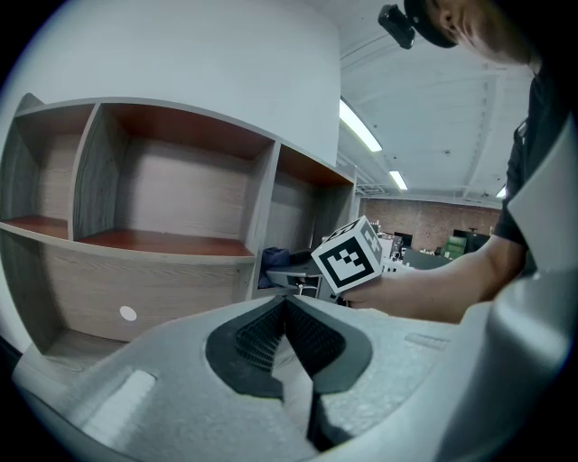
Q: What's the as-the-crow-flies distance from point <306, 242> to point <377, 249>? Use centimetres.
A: 31.7 cm.
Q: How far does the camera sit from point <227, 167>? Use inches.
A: 11.5 in.
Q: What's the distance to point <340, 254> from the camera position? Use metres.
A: 0.156 m.
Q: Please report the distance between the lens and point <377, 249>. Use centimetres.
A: 15.8 cm.
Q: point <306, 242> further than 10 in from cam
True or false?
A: True.
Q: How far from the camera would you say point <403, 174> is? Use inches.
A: 118.5 in.
